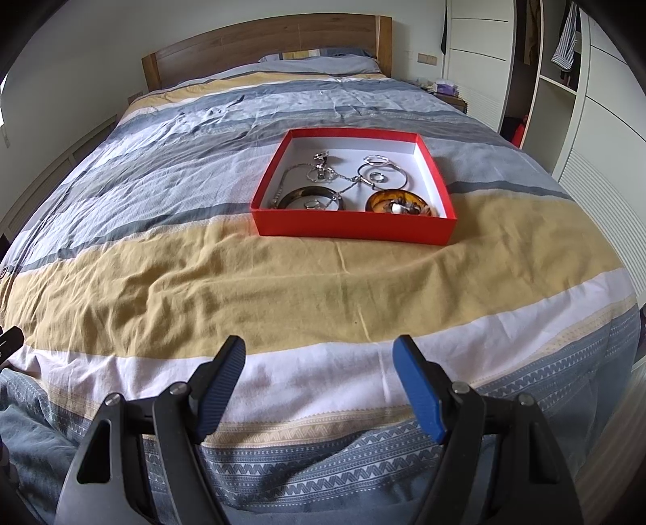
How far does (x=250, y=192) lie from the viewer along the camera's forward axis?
306 mm

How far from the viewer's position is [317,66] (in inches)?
44.11

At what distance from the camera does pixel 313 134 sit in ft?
1.15

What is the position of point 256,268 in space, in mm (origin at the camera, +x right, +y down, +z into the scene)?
(-58, -3, 226)

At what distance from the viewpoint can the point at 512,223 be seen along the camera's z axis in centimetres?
24.2

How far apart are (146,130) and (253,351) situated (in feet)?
3.46

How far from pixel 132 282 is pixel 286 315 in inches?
6.99

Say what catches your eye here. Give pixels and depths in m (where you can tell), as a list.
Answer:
- amber bangle [400, 204]
- dark bangle [313, 198]
- bed [283, 283]: 0.208 m

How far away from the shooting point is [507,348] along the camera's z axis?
0.15 meters

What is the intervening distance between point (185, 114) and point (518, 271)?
1.11m

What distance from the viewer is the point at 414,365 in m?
0.09

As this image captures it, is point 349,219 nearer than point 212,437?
No

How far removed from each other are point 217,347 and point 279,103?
0.75 m

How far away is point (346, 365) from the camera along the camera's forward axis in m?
0.16

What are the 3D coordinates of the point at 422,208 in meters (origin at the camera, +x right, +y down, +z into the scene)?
(0.115, -0.070, 0.254)

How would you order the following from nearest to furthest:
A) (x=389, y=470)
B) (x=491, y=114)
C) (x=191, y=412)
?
(x=191, y=412) → (x=389, y=470) → (x=491, y=114)

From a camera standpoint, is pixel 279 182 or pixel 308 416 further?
pixel 279 182

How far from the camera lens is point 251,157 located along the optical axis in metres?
0.38
